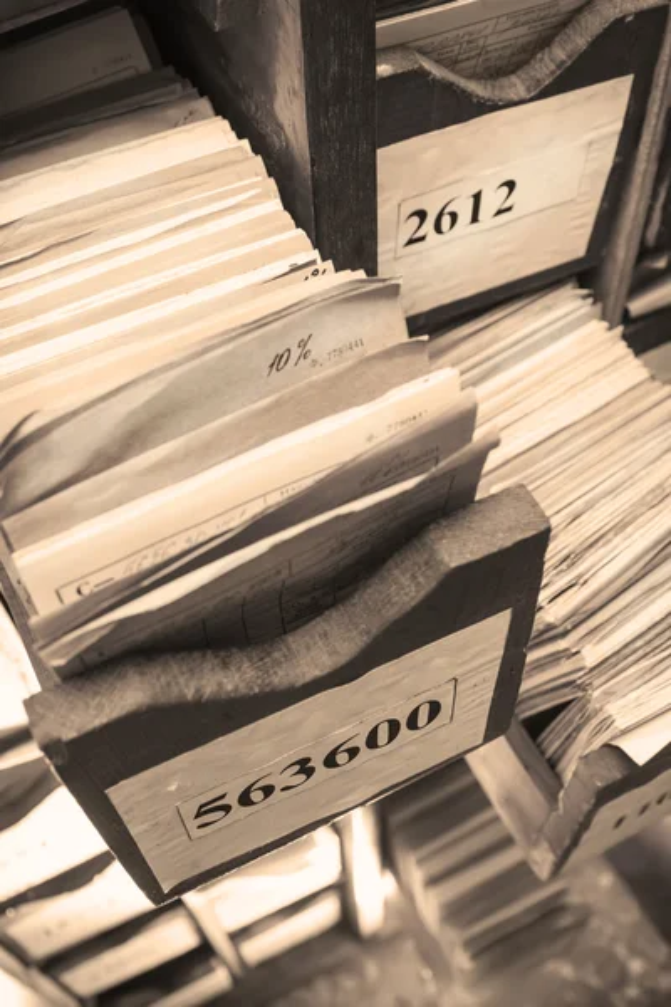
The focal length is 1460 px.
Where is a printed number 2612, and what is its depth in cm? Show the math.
Position in the image: (460, 213)
Edges: (403, 242), (515, 188)
Size in pixels = √((515 - 403)² + (242 - 188)²) = 124 px
Actual size ≈ 4.5 cm
Depth = focal length · actual size / size in pixels = 1460 · 4.5 / 124 = 53.0 cm
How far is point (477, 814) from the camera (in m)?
0.787
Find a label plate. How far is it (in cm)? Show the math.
Position in the image: (316, 757)
Edges: (138, 841), (500, 660)
Size in pixels = √((500 - 138)² + (841 - 660)²) = 405 px
Actual size ≈ 12.0 cm
Depth = focal length · actual size / size in pixels = 1460 · 12.0 / 405 = 43.3 cm
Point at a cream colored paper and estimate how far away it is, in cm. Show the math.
Position in the image: (222, 494)
Edges: (27, 584), (457, 383)
Size in pixels = √((457 - 27)² + (584 - 383)²) = 475 px
Actual size ≈ 12.2 cm
Depth = focal length · actual size / size in pixels = 1460 · 12.2 / 475 = 37.5 cm
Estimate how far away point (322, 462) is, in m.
0.382
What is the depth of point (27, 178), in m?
0.449
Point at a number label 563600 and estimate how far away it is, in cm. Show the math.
Position in the image: (321, 761)
Edges: (183, 821), (455, 693)
Size in pixels = √((455 - 183)² + (821 - 693)²) = 301 px
Actual size ≈ 9.0 cm
Depth = focal length · actual size / size in pixels = 1460 · 9.0 / 301 = 43.7 cm
